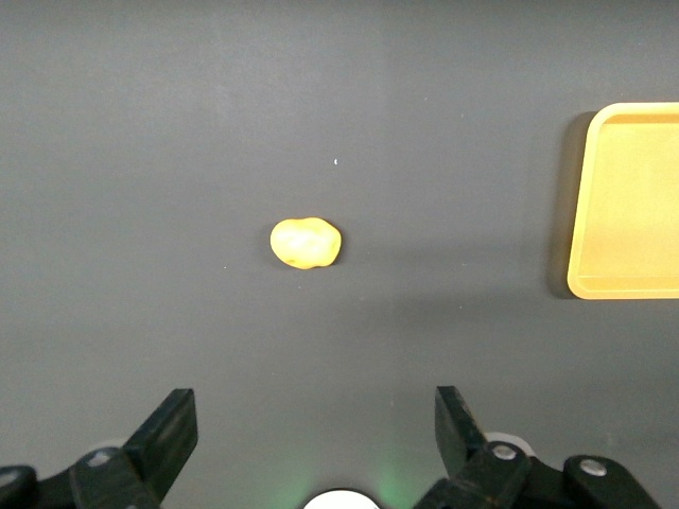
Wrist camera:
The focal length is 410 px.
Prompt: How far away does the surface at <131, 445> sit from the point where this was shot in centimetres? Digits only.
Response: 11.6

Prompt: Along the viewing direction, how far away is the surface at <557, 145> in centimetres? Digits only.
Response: 55.4

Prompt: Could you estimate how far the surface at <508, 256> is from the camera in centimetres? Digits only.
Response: 59.3

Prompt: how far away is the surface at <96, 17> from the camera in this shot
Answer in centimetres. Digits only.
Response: 51.4

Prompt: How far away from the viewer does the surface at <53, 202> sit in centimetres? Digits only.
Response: 57.2

